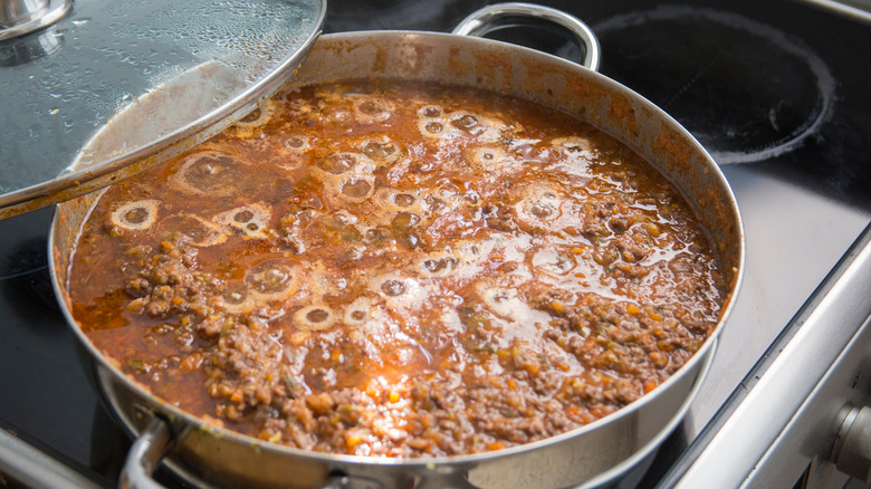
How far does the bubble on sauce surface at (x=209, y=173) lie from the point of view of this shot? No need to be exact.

52 centimetres.

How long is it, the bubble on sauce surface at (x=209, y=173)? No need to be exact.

3 centimetres.

